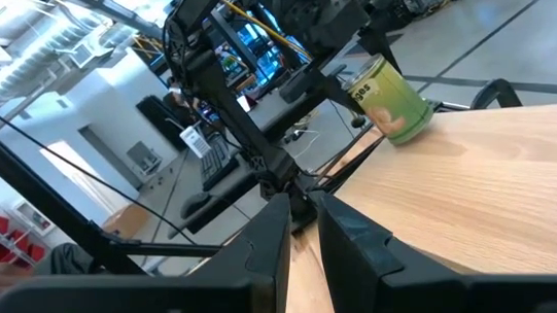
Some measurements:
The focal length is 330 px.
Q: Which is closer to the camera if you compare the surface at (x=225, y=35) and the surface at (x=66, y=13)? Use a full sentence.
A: Between the surface at (x=225, y=35) and the surface at (x=66, y=13), the one more in the foreground is the surface at (x=225, y=35).
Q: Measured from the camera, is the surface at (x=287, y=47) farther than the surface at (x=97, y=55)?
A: no
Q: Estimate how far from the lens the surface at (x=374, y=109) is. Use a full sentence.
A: In camera coordinates, the surface at (x=374, y=109) has a depth of 41 cm.
